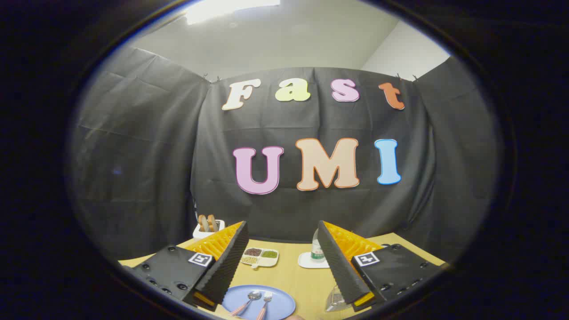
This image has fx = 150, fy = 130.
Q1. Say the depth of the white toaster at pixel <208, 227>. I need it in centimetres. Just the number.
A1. 48.2

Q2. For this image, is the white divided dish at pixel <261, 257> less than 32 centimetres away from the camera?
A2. nope

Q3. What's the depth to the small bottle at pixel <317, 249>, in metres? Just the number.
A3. 0.463

